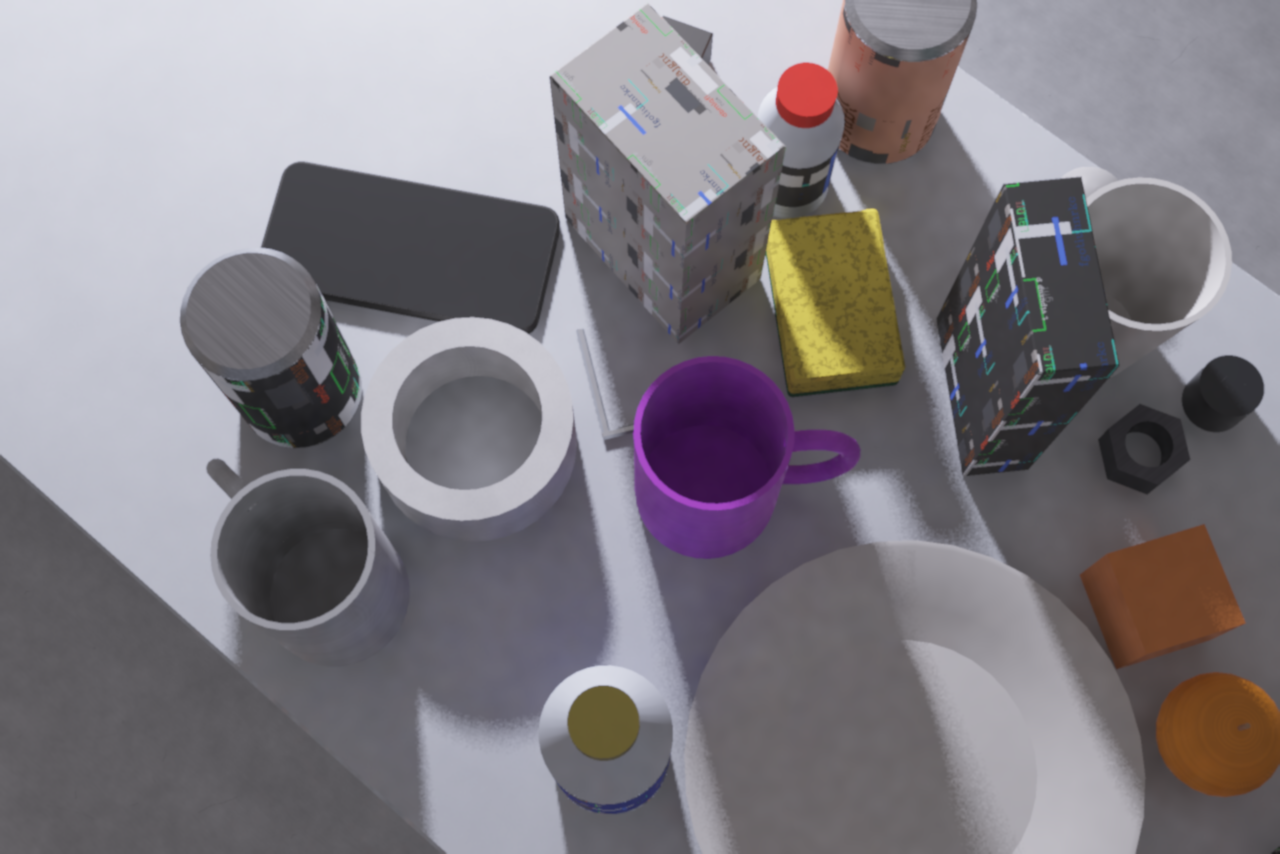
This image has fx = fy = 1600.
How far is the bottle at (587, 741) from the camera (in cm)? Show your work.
Real span: about 5.8 cm
Endpoints: (539, 741), (672, 741)
Apparent span = 672 - 539 = 133 px
Depth = focal length * real span / apparent span = 1600 * 5.8 / 133 = 69.8 cm
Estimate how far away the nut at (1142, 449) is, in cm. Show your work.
Real span: about 4.9 cm
Endpoints: (1107, 477), (1180, 419)
Apparent span = sqrt((1180 - 1107)^2 + (477 - 419)^2) = 93 px
Depth = focal length * real span / apparent span = 1600 * 4.9 / 93 = 84.3 cm
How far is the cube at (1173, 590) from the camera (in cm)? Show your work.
Real span: about 6.8 cm
Endpoints: (1097, 620), (1223, 572)
Apparent span = sqrt((1223 - 1097)^2 + (620 - 572)^2) = 135 px
Depth = focal length * real span / apparent span = 1600 * 6.8 / 135 = 80.6 cm
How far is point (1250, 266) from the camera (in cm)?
163.6
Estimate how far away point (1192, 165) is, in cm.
166.8
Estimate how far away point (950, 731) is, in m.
0.804
